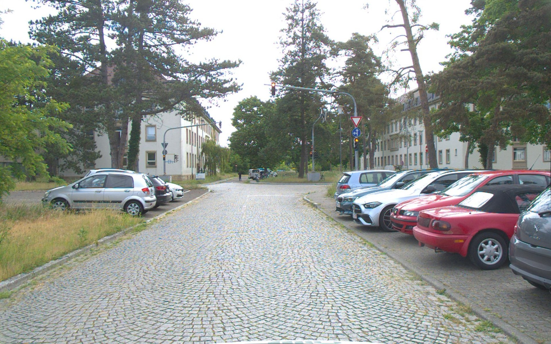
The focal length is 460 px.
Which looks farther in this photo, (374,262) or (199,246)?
(199,246)

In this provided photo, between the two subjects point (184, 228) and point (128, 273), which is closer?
point (128, 273)

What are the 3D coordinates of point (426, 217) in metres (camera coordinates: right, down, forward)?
(2.51, 0.79, 7.95)

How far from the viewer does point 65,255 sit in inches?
342

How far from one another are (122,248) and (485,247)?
22.7 feet

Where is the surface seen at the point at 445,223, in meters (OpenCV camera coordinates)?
(2.64, 0.83, 7.42)

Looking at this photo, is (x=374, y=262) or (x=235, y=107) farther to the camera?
(x=235, y=107)

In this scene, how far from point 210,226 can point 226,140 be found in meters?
63.3

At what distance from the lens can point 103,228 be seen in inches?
460

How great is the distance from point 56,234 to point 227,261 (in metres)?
4.84

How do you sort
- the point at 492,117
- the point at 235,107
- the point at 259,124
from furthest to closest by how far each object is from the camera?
the point at 235,107 > the point at 259,124 > the point at 492,117

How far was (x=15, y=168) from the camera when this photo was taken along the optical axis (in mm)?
15274

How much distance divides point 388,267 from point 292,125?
5190 centimetres

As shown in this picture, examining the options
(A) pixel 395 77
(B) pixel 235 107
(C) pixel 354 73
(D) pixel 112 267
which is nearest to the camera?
(D) pixel 112 267

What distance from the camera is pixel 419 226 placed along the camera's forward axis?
329 inches

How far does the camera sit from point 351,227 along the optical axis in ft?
41.2

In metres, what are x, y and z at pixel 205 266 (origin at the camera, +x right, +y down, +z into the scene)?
(-1.20, 1.48, 7.40)

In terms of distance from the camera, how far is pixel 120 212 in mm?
14426

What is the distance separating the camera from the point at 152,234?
11.7m

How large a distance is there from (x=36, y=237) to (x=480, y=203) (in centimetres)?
892

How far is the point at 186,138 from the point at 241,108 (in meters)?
11.6

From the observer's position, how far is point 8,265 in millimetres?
7339

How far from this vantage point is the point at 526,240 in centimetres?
558
